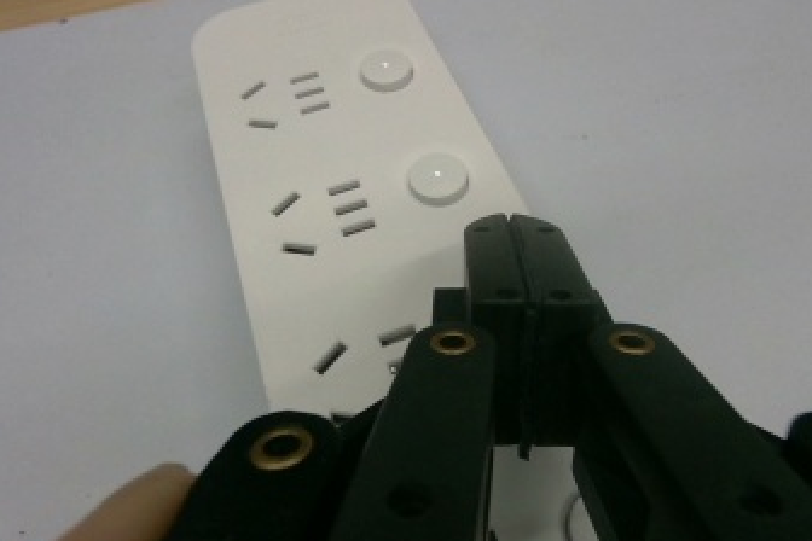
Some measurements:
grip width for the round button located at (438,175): 0.015 meters.
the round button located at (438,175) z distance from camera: 0.133 meters.
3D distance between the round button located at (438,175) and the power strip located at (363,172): 0.020 meters.
